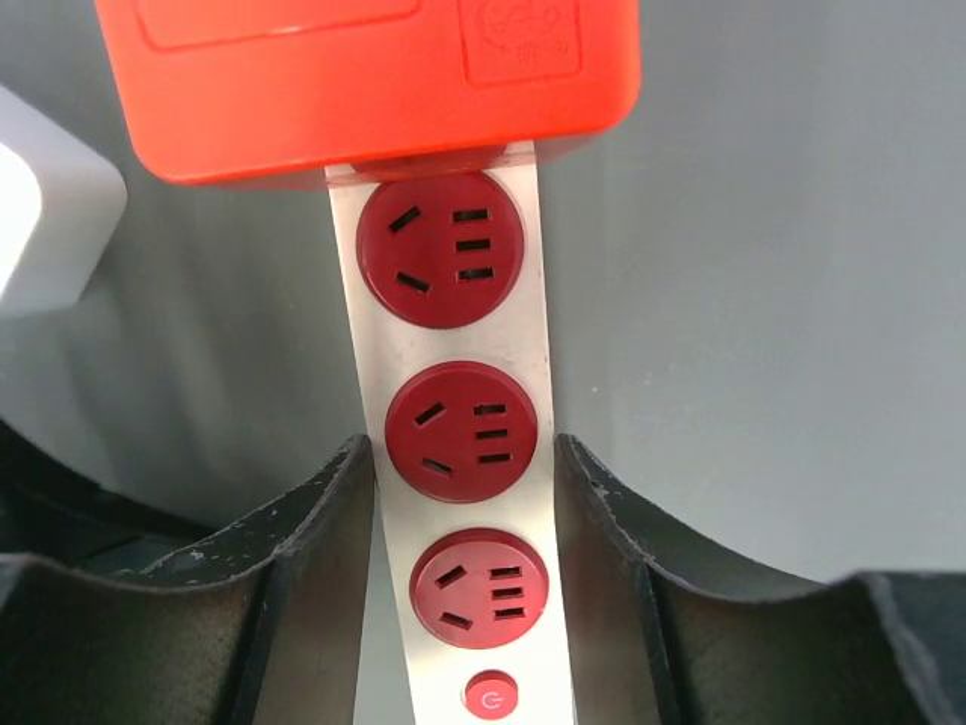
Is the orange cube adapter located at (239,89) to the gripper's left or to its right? Looks like left.
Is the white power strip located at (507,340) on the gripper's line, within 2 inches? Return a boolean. True
